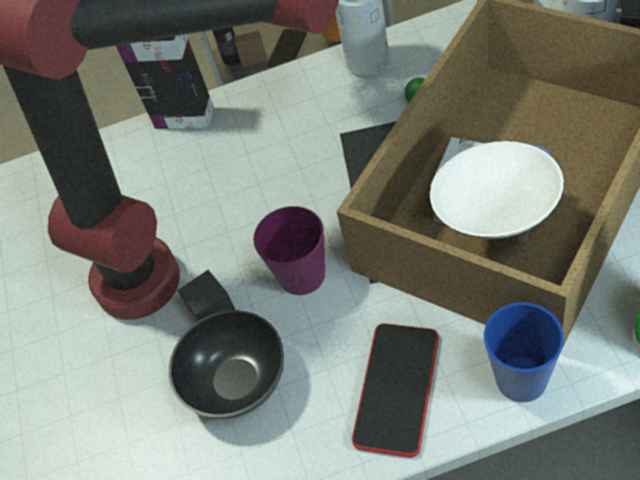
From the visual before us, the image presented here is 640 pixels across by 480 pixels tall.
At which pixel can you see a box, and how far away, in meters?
(168, 82), 1.152 meters

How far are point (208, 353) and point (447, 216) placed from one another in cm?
31.3

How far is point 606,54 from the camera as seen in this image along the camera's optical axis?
1.066 metres

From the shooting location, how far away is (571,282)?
843mm

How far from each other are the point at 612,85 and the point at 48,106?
2.273 feet

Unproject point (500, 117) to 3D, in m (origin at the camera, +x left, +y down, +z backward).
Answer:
(-0.237, -0.161, -1.135)

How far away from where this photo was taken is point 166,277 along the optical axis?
1.037 meters

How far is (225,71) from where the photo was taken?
2526 mm

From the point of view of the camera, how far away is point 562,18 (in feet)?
3.473

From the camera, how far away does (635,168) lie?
94.9 cm

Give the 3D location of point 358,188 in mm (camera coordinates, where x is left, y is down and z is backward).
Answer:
(-43, -57, -955)

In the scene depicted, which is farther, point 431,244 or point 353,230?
point 353,230

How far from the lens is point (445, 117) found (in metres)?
1.112

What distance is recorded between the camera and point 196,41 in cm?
264.6

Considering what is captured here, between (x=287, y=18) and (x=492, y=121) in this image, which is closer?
(x=287, y=18)

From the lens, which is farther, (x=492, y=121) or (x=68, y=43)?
(x=492, y=121)

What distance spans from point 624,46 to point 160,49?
0.574m

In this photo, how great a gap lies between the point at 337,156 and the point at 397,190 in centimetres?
12.8
